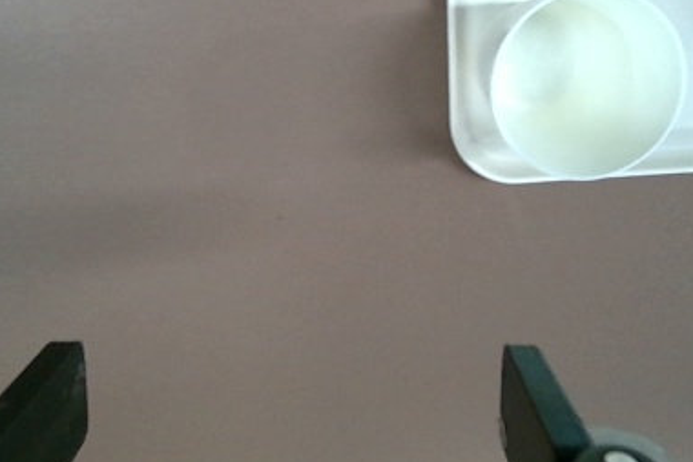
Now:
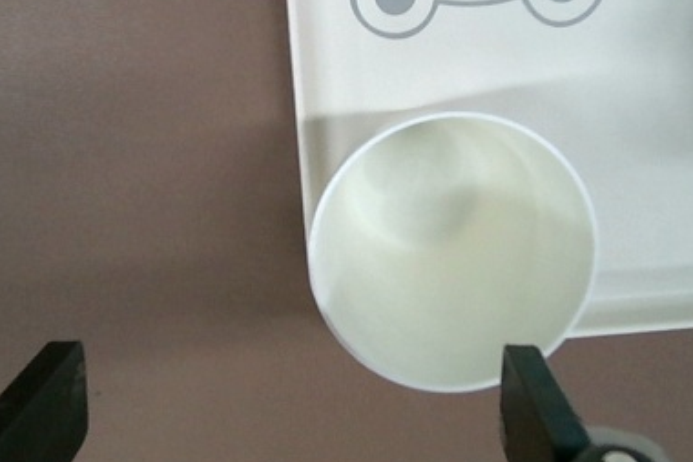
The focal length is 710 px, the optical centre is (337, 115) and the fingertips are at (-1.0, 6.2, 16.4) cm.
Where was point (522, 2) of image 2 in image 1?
out of view
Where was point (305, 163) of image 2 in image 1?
[453, 40]
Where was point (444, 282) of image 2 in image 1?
[553, 130]
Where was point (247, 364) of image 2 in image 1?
[396, 195]
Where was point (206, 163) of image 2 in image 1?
[372, 40]
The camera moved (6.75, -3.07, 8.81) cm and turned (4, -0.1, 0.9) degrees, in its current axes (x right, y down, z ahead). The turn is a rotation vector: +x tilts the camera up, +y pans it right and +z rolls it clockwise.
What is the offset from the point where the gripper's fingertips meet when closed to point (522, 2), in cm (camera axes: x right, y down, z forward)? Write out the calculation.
Match in image 1: out of view, so can't triangulate
Estimated depth ≈ 25.9 cm
Right of the camera = (x - centre x) * depth / focal length = (522 - 337) * 25.9 / 710 = 6.7 cm
Down from the camera = (y - centre y) * depth / focal length = (2 - 115) * 25.9 / 710 = -4.1 cm
Offset = (right, down, depth) - fingertips = (6.7, -4.1, 25.9) - (-1.0, 6.2, 16.4) = (7.7, -10.3, 9.5) cm
Would the fingertips close on that exact spot? no
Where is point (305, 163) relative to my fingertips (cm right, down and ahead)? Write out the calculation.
Match in image 1: (453, 40)
Lens distortion: small
Without the rotation = (453, 40) rotated by (-4, 0.1, -0.9) degrees = (453, 88)
Disparity in x = 453 - 305 = 148 px
Pixels from centre = 453 - 337 = 116 px
Depth = (focal length * move right - pixels from centre * move ahead) / disparity = (710 * 6.75 - 116 * 8.81) / 148 = (4792.5 - 1021.96) / 148 = 3770.54 / 148 = 25.5 cm
Right of the camera = (x - centre x) * depth / focal length = (305 - 337) * 25.5 / 710 = -1.1 cm
Down from the camera = (y - centre y) * depth / focal length = (163 - 115) * 25.5 / 710 = 1.7 cm
Offset = (right, down, depth) - fingertips = (-1.1, 1.7, 25.5) - (-1.0, 6.2, 16.4) = (-0.1, -4.5, 9.1) cm
Would the fingertips close on that exact spot? no
